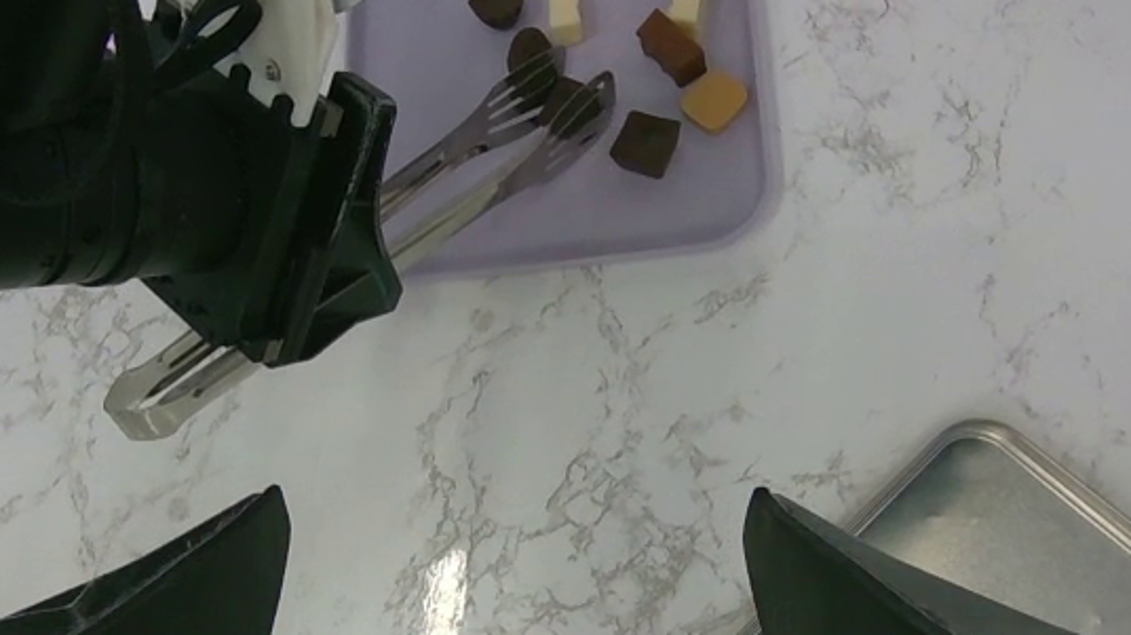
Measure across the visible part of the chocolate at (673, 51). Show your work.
Real size ≈ 3.8 cm
Edge pixels: (644, 23), (699, 75)
Size in the image = √((699 − 644)² + (75 − 23)²) = 76 px
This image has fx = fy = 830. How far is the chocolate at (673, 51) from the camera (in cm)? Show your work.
Depth = focal length × real size ÷ size in the image = 830 × 3.8 ÷ 76 = 41.5 cm
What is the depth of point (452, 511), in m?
0.40
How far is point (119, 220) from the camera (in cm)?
21.8
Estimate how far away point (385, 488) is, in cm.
41.5
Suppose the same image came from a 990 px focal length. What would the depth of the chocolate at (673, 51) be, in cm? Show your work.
Depth = focal length × real size ÷ size in the image = 990 × 3.8 ÷ 76 = 49.5 cm
